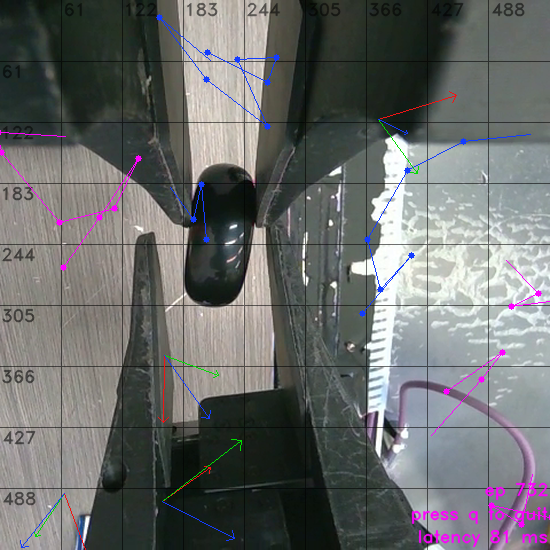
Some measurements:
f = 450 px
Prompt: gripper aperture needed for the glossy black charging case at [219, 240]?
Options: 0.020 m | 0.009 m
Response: 0.020 m

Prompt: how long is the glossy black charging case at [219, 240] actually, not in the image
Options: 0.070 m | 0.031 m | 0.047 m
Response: 0.047 m

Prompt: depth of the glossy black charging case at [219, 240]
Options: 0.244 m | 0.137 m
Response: 0.137 m

